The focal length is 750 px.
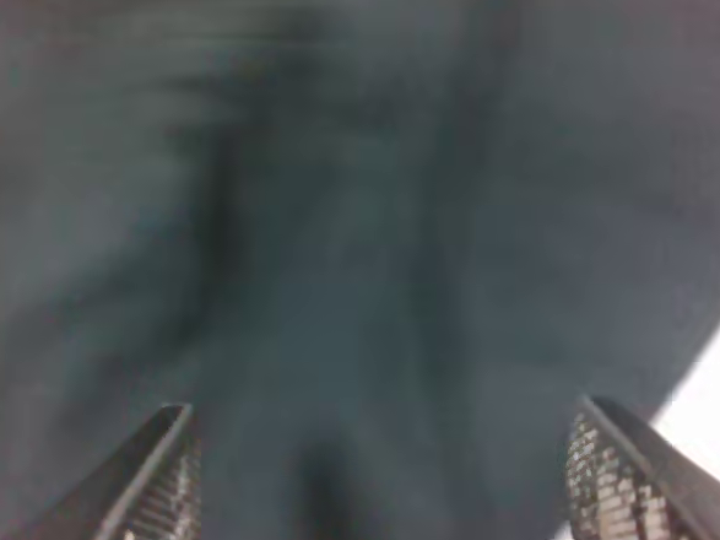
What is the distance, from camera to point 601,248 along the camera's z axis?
0.19m

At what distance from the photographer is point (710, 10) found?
183 mm

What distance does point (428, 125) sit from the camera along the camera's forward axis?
19.4 centimetres

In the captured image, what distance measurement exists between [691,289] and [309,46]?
4.54 inches

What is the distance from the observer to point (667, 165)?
18.7cm

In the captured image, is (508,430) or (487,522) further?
(487,522)

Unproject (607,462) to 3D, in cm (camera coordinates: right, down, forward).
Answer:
(3.0, 2.4, 9.3)

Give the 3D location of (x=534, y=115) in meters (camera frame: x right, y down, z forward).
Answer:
(0.044, -0.039, 0.190)

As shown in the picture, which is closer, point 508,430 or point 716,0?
point 508,430

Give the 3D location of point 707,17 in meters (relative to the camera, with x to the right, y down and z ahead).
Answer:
(0.084, -0.061, 0.183)

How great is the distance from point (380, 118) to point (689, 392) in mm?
105

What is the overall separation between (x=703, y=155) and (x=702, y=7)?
3.5 cm

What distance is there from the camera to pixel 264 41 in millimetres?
197

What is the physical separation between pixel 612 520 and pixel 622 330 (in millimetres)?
111

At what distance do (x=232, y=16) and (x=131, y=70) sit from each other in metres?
0.03

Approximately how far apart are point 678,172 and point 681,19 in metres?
0.04

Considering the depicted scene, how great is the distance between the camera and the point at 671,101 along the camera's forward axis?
18.6cm

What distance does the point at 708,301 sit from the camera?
0.19 m

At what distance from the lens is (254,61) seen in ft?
0.65

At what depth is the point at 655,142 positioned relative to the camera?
187 millimetres
